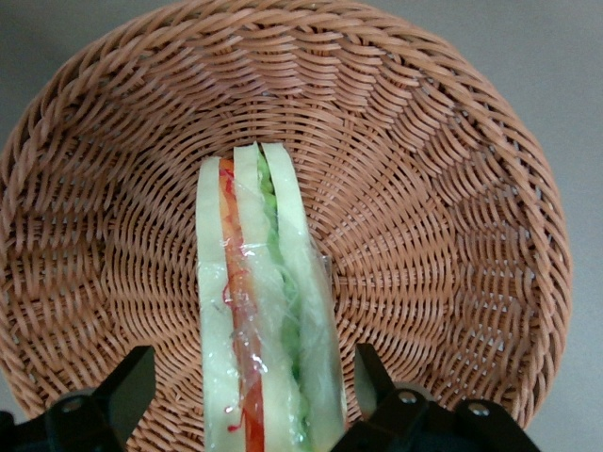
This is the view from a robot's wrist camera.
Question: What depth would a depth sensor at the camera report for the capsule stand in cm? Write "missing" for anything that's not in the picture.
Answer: missing

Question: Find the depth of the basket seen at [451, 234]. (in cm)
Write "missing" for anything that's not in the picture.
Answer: Approximately 21.2 centimeters

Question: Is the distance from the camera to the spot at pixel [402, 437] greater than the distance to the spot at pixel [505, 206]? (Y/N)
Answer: N

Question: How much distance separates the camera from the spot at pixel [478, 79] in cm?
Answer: Approximately 15.7 centimeters

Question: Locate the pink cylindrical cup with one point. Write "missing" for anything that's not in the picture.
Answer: missing

